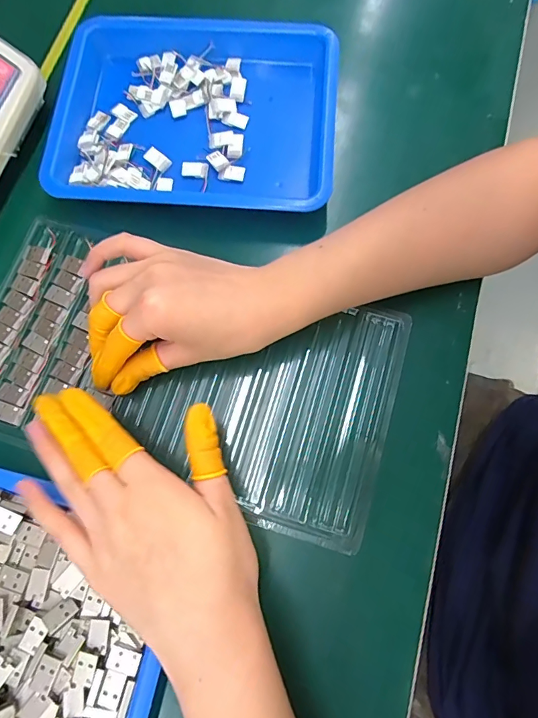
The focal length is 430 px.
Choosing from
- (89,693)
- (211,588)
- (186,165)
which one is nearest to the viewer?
(211,588)

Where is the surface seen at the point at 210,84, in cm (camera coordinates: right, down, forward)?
(-4.8, -22.6, 35.5)

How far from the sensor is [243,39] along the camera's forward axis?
1.161 ft

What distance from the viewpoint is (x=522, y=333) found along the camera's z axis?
1088 mm

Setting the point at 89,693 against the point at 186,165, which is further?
the point at 186,165

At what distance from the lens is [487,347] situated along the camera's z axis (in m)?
1.120

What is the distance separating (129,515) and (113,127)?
0.991 feet

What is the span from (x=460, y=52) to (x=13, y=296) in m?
0.412

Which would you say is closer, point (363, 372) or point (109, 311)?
point (109, 311)

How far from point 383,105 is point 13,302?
1.076ft

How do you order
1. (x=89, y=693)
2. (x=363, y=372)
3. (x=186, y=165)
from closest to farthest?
(x=89, y=693) → (x=363, y=372) → (x=186, y=165)

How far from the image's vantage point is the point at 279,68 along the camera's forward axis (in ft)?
1.198

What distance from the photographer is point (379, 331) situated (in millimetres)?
306

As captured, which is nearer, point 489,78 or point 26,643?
point 26,643

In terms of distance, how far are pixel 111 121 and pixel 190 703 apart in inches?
15.58

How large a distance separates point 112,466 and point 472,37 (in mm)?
443

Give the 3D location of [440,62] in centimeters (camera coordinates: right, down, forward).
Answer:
(14.5, -25.1, 36.4)

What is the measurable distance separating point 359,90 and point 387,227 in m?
0.167

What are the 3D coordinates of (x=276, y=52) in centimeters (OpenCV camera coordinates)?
(0.6, -25.6, 36.0)

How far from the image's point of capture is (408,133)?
1.153 feet

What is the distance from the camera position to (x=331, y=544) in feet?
0.882

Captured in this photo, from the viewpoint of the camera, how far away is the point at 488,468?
417 millimetres

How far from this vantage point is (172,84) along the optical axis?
1.171ft
